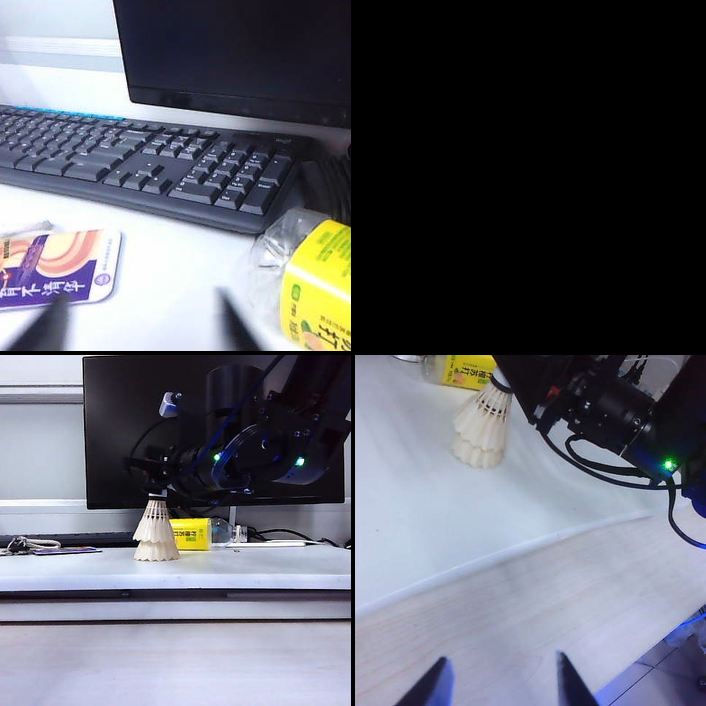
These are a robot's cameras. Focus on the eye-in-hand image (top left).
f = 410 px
Question: Current distance from fingertips to the purple card at pixel [36, 275]?
Answer: 8.8 inches.

Question: Give the depth of the keyboard at pixel [108, 163] relative to the camera.
Answer: 15.1 inches.

Question: You're trying to reach the keyboard at pixel [108, 163]. Move left or right?
Answer: Left.

